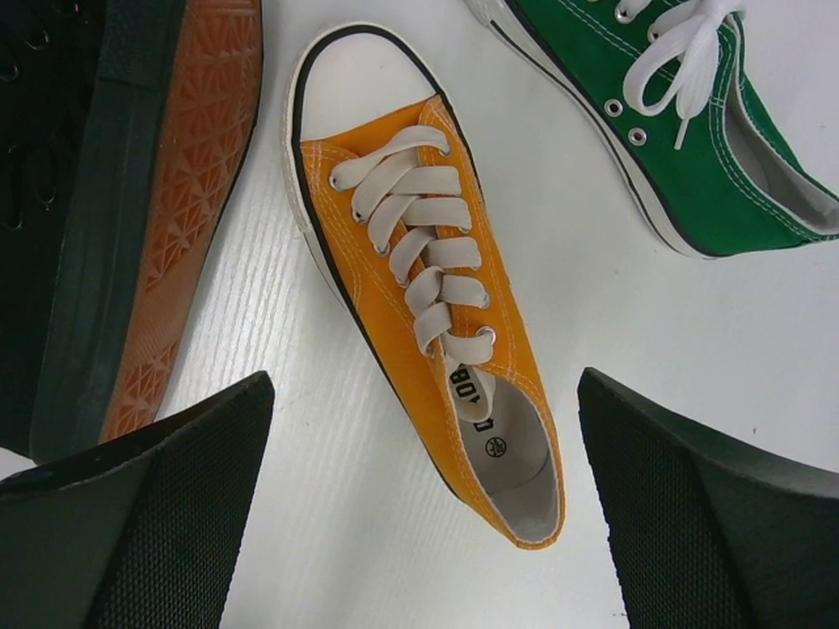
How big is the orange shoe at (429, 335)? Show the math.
Real size ≈ 22.9 cm
Edges: (334, 30), (489, 523)
Size in pixels = √((489 − 334)² + (523 − 30)²) = 517 px
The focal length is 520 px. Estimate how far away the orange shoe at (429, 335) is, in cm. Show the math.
Distance = focal length × real size / size in pixels = 520 × 22.9 / 517 = 23.0 cm
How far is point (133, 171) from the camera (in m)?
0.17
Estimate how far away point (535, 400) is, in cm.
22.6
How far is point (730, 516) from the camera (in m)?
0.07
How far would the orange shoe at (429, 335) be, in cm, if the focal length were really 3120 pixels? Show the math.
Distance = focal length × real size / size in pixels = 3120 × 22.9 / 517 = 138.2 cm
